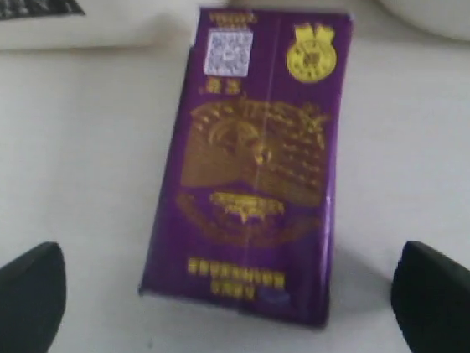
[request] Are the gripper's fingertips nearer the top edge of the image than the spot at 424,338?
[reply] yes
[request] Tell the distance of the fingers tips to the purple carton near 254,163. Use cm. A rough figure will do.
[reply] 3
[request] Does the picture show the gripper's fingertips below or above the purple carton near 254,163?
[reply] below
